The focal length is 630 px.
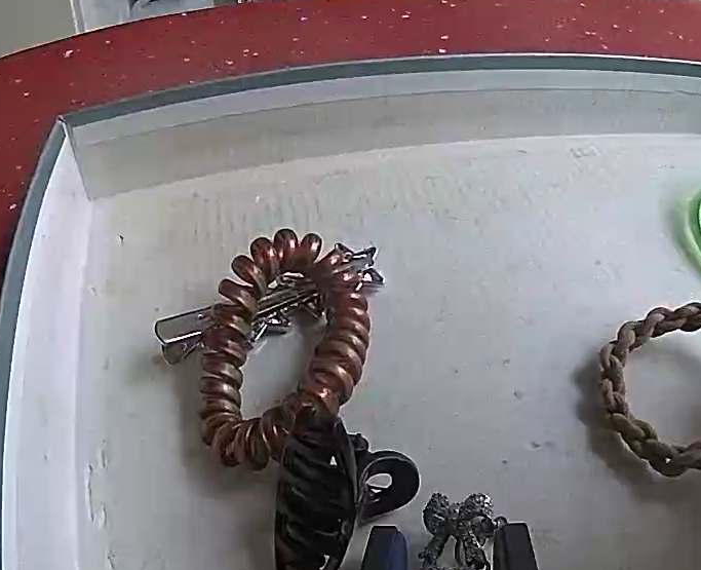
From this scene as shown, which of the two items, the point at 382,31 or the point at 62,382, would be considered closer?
the point at 62,382

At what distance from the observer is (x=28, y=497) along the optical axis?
0.116 meters

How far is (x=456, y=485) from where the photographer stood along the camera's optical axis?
5.35 inches

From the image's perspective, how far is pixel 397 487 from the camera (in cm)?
12.9

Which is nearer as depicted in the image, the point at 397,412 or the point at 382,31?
the point at 397,412

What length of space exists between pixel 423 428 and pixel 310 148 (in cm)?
10.9

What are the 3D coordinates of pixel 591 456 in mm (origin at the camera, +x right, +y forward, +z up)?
(57, 139, -40)

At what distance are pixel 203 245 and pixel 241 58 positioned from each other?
0.130 metres

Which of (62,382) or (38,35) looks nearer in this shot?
(62,382)

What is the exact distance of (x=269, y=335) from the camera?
16.5cm

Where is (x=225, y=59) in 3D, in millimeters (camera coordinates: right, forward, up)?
(-60, 280, 106)

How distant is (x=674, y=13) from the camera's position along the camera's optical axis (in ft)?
1.119

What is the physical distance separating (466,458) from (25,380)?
4.13 inches

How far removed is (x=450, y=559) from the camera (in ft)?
0.386

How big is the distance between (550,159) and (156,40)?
20.3cm

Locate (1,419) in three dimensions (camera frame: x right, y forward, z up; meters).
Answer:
(-0.074, 0.117, -0.025)

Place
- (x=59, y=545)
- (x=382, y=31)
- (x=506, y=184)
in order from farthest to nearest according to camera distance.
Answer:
(x=382, y=31)
(x=506, y=184)
(x=59, y=545)

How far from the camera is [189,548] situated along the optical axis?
0.422 ft

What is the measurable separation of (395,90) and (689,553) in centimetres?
16.4

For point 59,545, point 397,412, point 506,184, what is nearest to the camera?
point 59,545

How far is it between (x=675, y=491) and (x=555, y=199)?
0.106 metres

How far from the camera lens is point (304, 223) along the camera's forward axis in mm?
195

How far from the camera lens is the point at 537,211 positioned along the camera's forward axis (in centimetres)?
19.8
